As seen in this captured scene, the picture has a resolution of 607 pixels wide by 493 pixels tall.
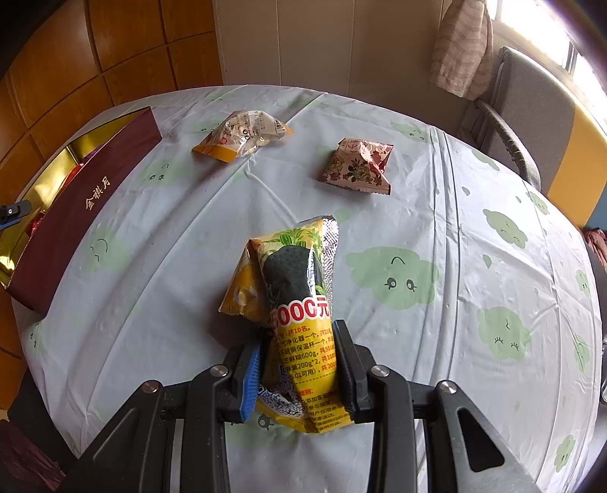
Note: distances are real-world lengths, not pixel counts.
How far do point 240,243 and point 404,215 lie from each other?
125mm

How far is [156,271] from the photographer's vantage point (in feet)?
0.454

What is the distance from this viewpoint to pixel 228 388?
0.071 metres

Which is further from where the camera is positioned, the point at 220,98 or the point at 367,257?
the point at 220,98

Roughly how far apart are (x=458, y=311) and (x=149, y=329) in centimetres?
19.9

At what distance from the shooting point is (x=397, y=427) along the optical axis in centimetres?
4.9

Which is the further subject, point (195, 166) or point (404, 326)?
point (195, 166)

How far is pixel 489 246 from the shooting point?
157 millimetres

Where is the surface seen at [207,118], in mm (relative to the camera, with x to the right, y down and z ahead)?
(-124, -200, 256)

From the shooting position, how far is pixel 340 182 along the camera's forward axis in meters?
0.173

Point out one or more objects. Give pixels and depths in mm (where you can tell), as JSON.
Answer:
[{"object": "floral packet", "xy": [359, 167], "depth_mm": 164}, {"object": "grey chair", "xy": [531, 114]}, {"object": "yellow snack packet", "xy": [300, 303], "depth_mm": 93}, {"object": "clear-and-orange packet", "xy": [243, 137]}]

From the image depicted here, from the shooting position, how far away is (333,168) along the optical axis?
171 mm

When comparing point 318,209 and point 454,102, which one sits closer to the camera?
point 318,209

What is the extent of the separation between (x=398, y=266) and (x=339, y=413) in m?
0.100

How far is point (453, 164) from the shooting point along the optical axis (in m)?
0.213

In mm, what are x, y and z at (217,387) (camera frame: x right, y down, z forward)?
(-27, 41, 68)

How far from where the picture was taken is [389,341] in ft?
0.392

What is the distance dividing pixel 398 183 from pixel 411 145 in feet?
0.294
